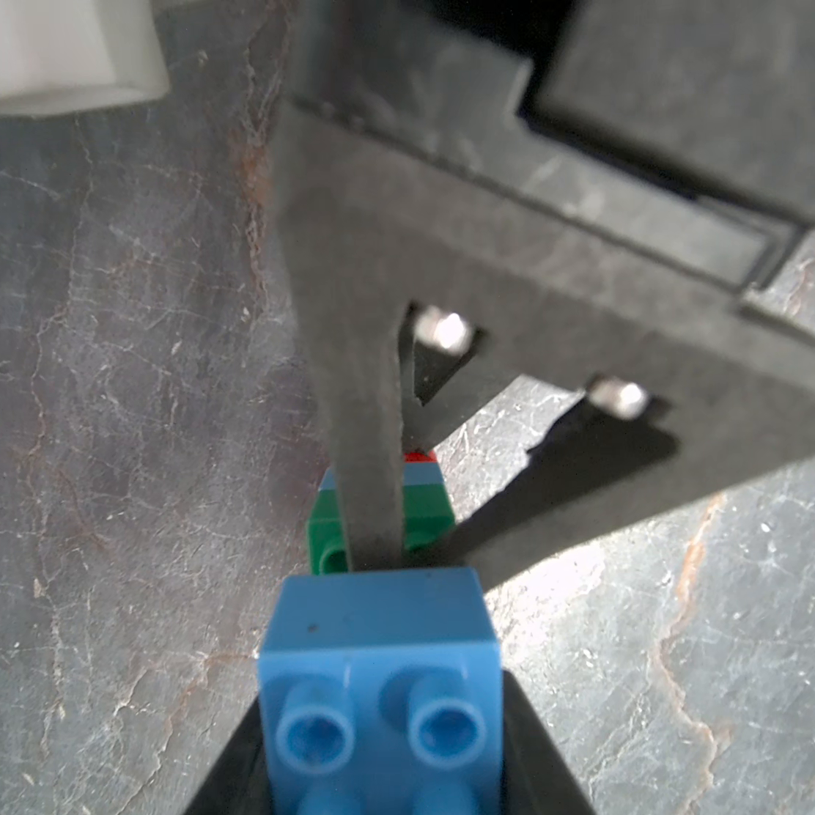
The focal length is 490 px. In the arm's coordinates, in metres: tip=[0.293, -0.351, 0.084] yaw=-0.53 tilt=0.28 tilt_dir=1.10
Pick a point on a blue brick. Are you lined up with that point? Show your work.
Blue brick: pixel (378, 670)
Spot straight below the gripper: (384, 706)
Gap right in the image ≈ -0.001 m
Gap up in the image ≈ 0.023 m
Image right, in the arm's axes = (cos(yaw), sin(yaw)) = (cos(-0.53), sin(-0.53)) = (0.863, -0.506)
Image up, in the arm's axes = (-sin(yaw), cos(yaw)) = (0.506, 0.863)
Move = gap right × image right + gap up × image up = -0.001 × (0.863, -0.506) + 0.023 × (0.506, 0.863) = (0.011, 0.020) m
Goal = tip + move = (0.293, -0.351) + (0.011, 0.020) = (0.304, -0.331) m
Distance to move = √(0.011² + 0.020²) = 0.023 m
Lined up (within 0.02 m)? 0.023 ≥ 0.02, so no
